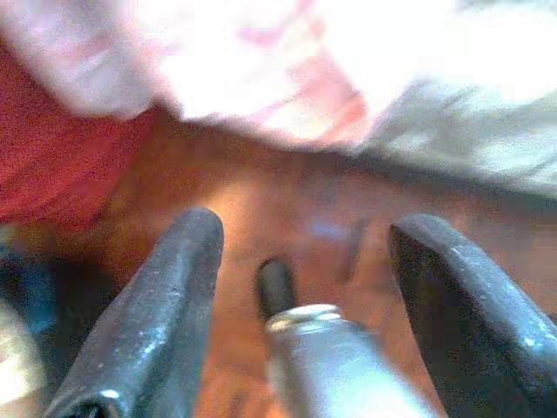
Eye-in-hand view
Question: I want the one farther from the camera, the spot at (x=305, y=288) or the spot at (x=524, y=141).
1) the spot at (x=305, y=288) 2) the spot at (x=524, y=141)
Answer: 1

Question: I want to know how far the spot at (x=305, y=283) is from the camera.
1) 66 cm 2) 33 cm
Answer: 1

Question: In this picture, how far from the camera is the spot at (x=174, y=295)?
1) 10 cm 2) 6 cm
Answer: 2

Question: Which one is deeper in the image, the spot at (x=473, y=97) or the spot at (x=143, y=267)?
1) the spot at (x=473, y=97) 2) the spot at (x=143, y=267)
Answer: 1

Question: What is the depth value of the spot at (x=467, y=286)?
1) 4 cm 2) 6 cm
Answer: 2

